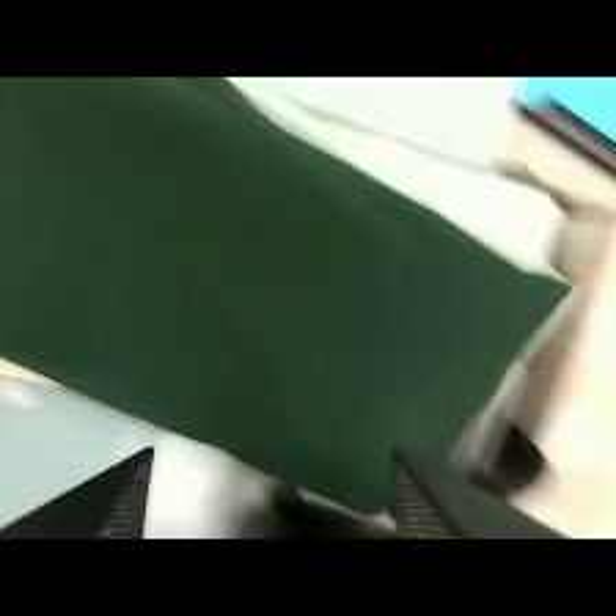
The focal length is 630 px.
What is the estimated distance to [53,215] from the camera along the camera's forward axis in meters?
0.40

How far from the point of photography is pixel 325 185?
1.345 ft

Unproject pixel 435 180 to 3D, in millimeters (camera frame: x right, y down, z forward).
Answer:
(115, -111, 431)

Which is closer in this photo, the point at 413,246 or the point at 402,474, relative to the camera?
the point at 402,474

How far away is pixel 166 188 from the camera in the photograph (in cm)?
39.9

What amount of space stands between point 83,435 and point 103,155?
19.5 centimetres

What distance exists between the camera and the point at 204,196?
15.89 inches

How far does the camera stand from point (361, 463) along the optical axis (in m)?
0.45

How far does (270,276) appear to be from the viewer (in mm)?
419

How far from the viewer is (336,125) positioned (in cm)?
42.1

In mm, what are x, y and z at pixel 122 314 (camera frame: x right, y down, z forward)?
(-96, -18, 416)

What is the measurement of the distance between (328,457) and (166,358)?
0.14 m

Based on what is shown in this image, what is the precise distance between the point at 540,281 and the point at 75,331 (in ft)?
1.05

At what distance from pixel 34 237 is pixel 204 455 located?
0.624 feet

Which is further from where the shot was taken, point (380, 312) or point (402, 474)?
point (380, 312)

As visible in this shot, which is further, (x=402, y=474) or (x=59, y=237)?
(x=59, y=237)

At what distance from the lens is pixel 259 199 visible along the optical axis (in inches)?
16.05

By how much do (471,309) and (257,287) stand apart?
0.492 ft

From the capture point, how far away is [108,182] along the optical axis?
39.5 cm

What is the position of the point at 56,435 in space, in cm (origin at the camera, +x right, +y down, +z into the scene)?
(-15.1, 6.7, 45.0)

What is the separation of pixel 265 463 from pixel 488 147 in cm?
26.8
